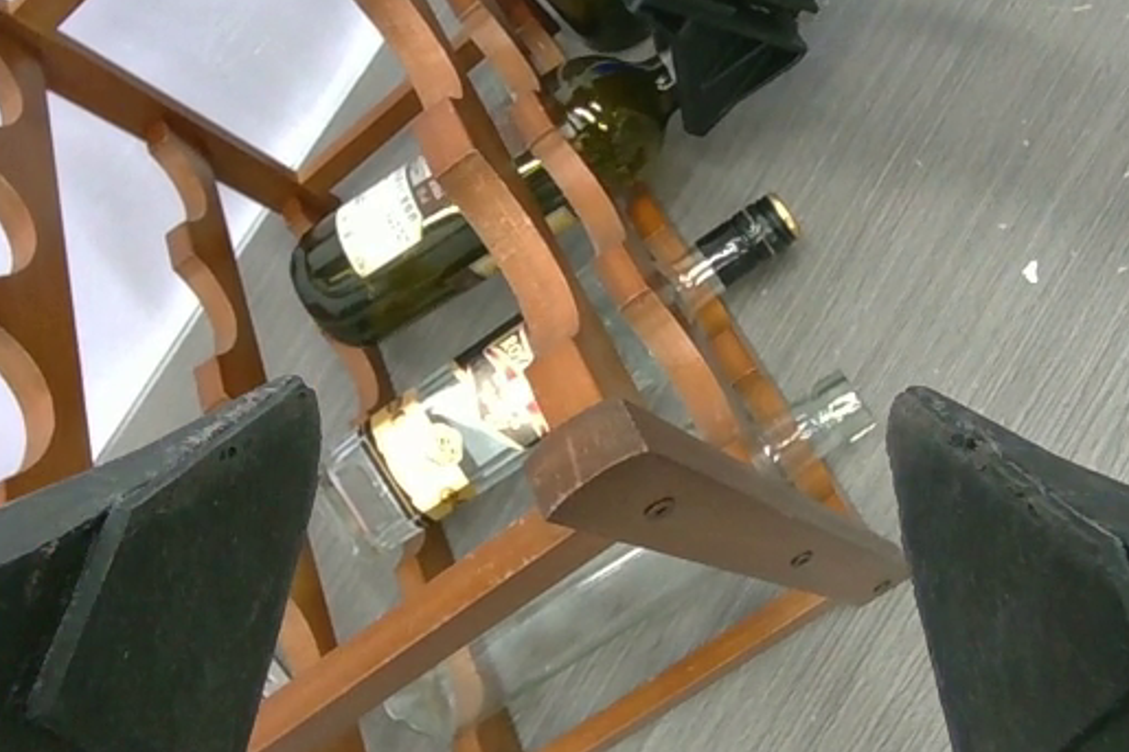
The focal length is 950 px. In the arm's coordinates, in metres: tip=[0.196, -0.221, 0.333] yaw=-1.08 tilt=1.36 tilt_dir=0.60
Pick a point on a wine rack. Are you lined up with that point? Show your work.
Wine rack: pixel (619, 465)
Going straight down, the gripper lands at: (962, 619)
Error right in the image ≈ -0.025 m
Error up in the image ≈ 0.006 m
Image right, in the arm's axes = (cos(yaw), sin(yaw)) = (cos(-1.08), sin(-1.08)) = (0.471, -0.882)
Image up, in the arm's axes = (-sin(yaw), cos(yaw)) = (0.882, 0.471)
Move = error right × image right + error up × image up = -0.025 × (0.471, -0.882) + 0.006 × (0.882, 0.471) = (-0.006, 0.025) m
New position = tip + move = (0.196, -0.221) + (-0.006, 0.025) = (0.190, -0.196) m
Distance to move = √((-0.006)² + 0.025²) = 0.026 m
Lined up (within 0.02 m)? 0.026 ≥ 0.02, so no
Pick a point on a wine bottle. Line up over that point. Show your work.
Wine bottle: pixel (393, 255)
Going straight down, the gripper lands at: (962, 619)
Error right in the image ≈ -0.235 m
Error up in the image ≈ 0.181 m
Image right, in the arm's axes = (cos(yaw), sin(yaw)) = (cos(-1.08), sin(-1.08)) = (0.471, -0.882)
Image up, in the arm's axes = (-sin(yaw), cos(yaw)) = (0.882, 0.471)
Move = error right × image right + error up × image up = -0.235 × (0.471, -0.882) + 0.181 × (0.882, 0.471) = (0.049, 0.293) m
New position = tip + move = (0.196, -0.221) + (0.049, 0.293) = (0.245, 0.072) m
Distance to move = √(0.049² + 0.293²) = 0.297 m
Lined up already (within 0.02 m)? 0.297 ≥ 0.02, so no
